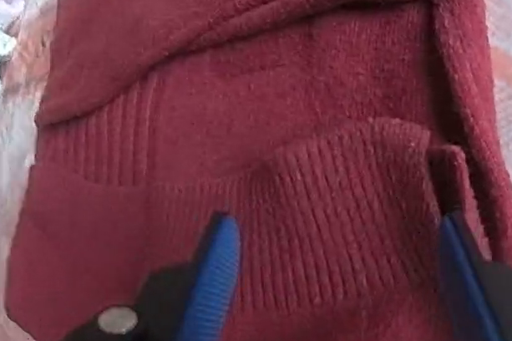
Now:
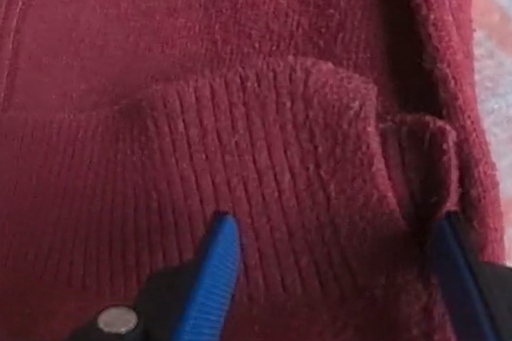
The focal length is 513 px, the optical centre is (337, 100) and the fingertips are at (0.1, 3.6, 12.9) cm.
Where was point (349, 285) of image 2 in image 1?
[424, 274]
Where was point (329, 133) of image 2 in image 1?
[398, 166]
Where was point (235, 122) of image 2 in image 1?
[337, 168]
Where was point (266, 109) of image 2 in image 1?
[358, 157]
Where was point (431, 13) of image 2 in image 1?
[456, 74]
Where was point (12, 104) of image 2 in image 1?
[155, 178]
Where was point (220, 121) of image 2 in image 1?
[327, 169]
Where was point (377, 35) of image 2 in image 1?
[428, 94]
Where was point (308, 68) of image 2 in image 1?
[383, 124]
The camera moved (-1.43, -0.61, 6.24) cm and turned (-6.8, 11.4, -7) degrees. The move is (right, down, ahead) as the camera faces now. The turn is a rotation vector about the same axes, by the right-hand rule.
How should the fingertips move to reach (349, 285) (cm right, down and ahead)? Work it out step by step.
Same point in image 1: (424, 274)
Lens distortion: small
Corrected for the turn = (424, 274) rotated by (6.8, -11.4, 7) degrees = (303, 210)
Parallax in y = 210 - 285 = -75 px
Pixels from centre = 210 - 100 = 110 px
Depth = (focal length * move down - pixels from centre * move ahead) / parallax = (513 * (-0.61) - 110 * 6.24) / (-75) = (-312.93 - 686.4) / (-75) = -999.33 / (-75) = 13.3 cm
Right of the camera ≈ 0.3 cm
Down from the camera ≈ 5.0 cm
Offset = (right, down, depth) - fingertips = (0.3, 5.0, 13.3) - (0.1, 3.6, 12.9) = (0.2, 1.4, 0.4) cm
If I closed now, would that point be between the fingertips? maybe
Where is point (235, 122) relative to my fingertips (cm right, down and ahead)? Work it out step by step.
Same point in image 1: (337, 168)
Lens distortion: small
Corrected for the turn = (337, 168) rotated by (6.8, -11.4, 7) degrees = (229, 101)
Parallax in y = 101 - 122 = -21 px
Pixels from centre = 101 - 100 = 1 px
Depth = (focal length * move down - pixels from centre * move ahead) / parallax = (513 * (-0.61) - 1 * 6.24) / (-21) = (-312.93 - 6.24) / (-21) = -319.17 / (-21) = 15.2 cm
Right of the camera = (x - centre x) * depth / focal length = (235 - 337) * 15.2 / 513 = -3.0 cm
Down from the camera = (y - centre y) * depth / focal length = (122 - 100) * 15.2 / 513 = 0.7 cm
Offset = (right, down, depth) - fingertips = (-3.0, 0.7, 15.2) - (0.1, 3.6, 12.9) = (-3.1, -2.9, 2.3) cm
If I closed now, would that point be between the fingertips? no
